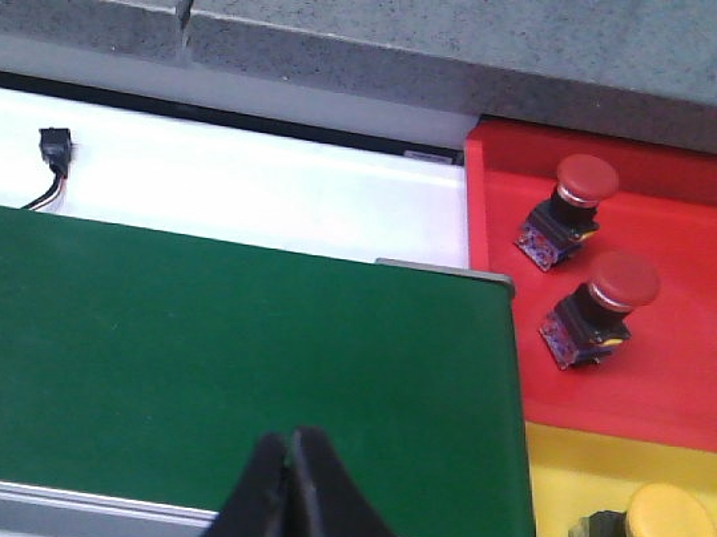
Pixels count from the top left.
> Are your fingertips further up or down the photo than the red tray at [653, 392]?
down
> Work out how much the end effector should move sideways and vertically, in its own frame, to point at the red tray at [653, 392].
22.2cm to the right and 12.4cm down
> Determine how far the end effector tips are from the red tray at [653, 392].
around 36.9cm
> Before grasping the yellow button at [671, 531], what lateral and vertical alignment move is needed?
15.9cm to the right and 11.8cm down
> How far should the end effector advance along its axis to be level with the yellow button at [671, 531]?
around 13.2cm
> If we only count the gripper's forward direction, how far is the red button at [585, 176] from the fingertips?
around 31.3cm
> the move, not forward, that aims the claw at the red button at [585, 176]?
18.0cm to the right and 0.2cm up
